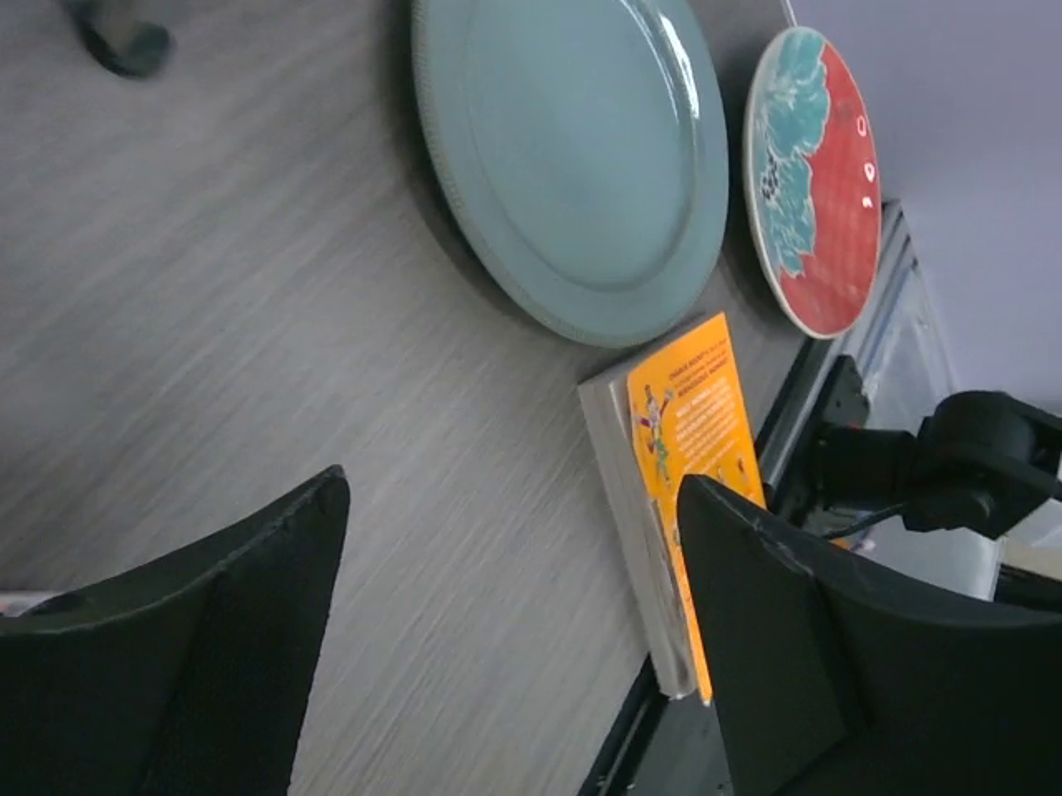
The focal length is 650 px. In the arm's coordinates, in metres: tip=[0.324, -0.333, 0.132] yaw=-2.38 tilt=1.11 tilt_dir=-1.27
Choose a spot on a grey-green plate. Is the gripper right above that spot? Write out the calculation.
Grey-green plate: pixel (573, 111)
Spot straight below the gripper: (305, 463)
Error right in the picture ≈ 0.132 m
Error up in the picture ≈ 0.174 m
Picture right, in the arm's axes = (cos(yaw), sin(yaw)) = (cos(-2.38), sin(-2.38)) = (-0.724, -0.690)
Picture up, in the arm's axes = (-sin(yaw), cos(yaw)) = (0.690, -0.724)
Move = error right * picture right + error up * picture up = 0.132 * (-0.724, -0.690) + 0.174 * (0.690, -0.724) = (0.024, -0.217) m
Goal = tip + move = (0.324, -0.333) + (0.024, -0.217) = (0.348, -0.550) m
Distance to move = sqrt(0.024^2 + (-0.217)^2) = 0.218 m
Lined up (within 0.02 m)? 0.218 >= 0.02, so no
